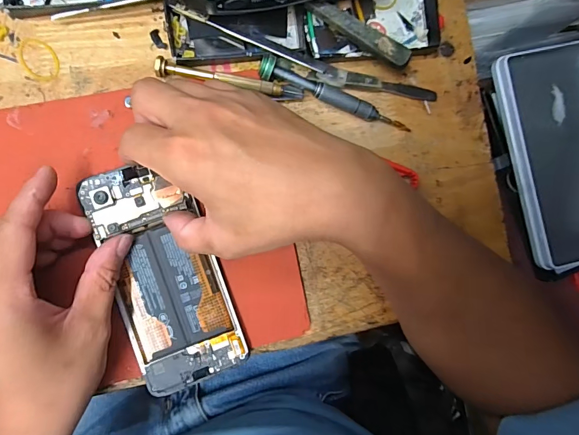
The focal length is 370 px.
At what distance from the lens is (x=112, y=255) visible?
0.24m

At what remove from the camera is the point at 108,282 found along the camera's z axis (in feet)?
0.76

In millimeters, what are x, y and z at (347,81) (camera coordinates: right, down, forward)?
(44, -104, 288)

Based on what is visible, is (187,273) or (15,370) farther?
(187,273)

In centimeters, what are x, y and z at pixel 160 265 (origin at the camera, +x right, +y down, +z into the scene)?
(-9.2, 3.4, 26.1)

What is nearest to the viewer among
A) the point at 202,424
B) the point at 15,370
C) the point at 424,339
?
the point at 15,370

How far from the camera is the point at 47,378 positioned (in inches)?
7.73

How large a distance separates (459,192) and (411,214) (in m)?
0.13

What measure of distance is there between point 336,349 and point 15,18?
0.45 m

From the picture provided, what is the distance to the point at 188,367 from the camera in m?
0.26

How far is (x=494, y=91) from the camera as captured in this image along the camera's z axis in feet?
1.06

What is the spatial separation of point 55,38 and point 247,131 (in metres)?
0.18

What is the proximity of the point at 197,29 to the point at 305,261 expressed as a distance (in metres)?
0.19

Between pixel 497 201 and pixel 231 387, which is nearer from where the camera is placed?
pixel 497 201

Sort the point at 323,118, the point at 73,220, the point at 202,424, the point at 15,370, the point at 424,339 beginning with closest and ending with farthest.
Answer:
1. the point at 15,370
2. the point at 73,220
3. the point at 424,339
4. the point at 323,118
5. the point at 202,424

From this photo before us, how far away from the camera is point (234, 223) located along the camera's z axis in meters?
0.20

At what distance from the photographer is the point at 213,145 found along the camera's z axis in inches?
7.38

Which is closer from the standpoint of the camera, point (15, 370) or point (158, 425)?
point (15, 370)

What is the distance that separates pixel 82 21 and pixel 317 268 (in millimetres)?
252

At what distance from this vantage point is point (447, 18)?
0.31m

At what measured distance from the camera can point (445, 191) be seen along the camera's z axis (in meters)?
0.31

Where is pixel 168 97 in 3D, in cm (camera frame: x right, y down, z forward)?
(-6.8, -6.7, 20.6)

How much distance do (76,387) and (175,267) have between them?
9.1 cm
